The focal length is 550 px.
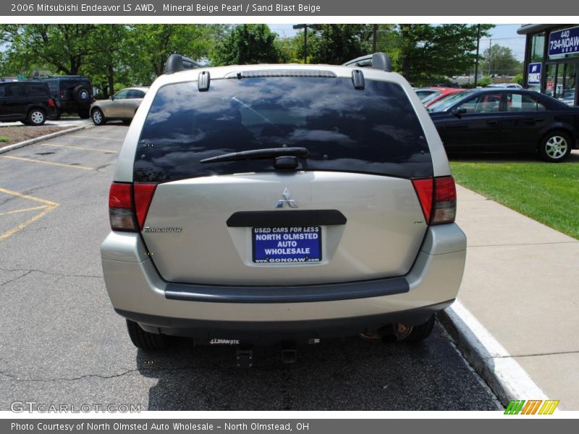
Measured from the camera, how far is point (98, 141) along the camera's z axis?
1888cm

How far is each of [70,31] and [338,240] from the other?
127ft

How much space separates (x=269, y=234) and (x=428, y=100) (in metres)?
15.8

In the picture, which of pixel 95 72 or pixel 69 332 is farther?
pixel 95 72

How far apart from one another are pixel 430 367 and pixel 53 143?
17197 millimetres

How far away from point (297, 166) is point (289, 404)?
1.38 meters

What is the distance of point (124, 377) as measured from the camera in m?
3.46

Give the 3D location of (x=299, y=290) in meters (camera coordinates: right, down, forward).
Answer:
(0.05, 0.38, 2.88)

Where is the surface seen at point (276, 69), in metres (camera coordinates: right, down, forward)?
(-0.08, -0.89, 3.31)

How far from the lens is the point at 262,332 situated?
2.88 m

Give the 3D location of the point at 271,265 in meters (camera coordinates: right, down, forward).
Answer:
(-0.10, 0.26, 2.88)

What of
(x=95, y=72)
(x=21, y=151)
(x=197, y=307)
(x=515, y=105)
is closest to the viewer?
(x=197, y=307)

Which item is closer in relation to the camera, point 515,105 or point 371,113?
point 371,113

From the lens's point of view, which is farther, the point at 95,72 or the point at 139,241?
the point at 95,72

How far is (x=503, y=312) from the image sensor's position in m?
4.18

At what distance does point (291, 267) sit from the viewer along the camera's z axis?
114 inches

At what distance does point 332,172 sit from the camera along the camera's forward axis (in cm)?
288

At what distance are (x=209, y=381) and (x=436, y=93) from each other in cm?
1679

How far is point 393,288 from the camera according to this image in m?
2.94

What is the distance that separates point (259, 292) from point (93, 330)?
1.89 m

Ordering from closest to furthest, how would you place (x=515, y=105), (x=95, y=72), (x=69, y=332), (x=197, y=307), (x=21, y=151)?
(x=197, y=307) → (x=69, y=332) → (x=515, y=105) → (x=21, y=151) → (x=95, y=72)

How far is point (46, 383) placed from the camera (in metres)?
3.39

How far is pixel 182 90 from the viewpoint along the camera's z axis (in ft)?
10.5
